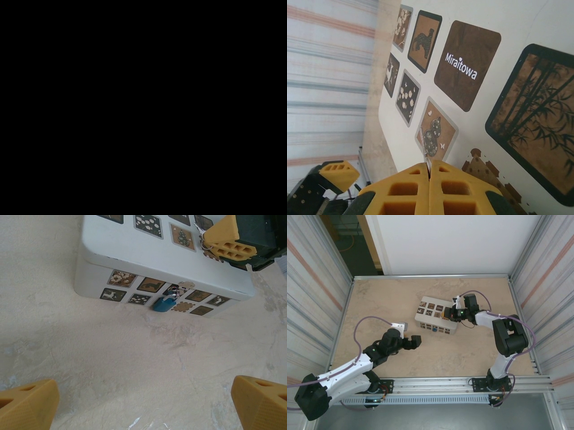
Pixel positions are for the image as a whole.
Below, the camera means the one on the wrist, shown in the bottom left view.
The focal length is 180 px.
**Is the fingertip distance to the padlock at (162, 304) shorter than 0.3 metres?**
yes

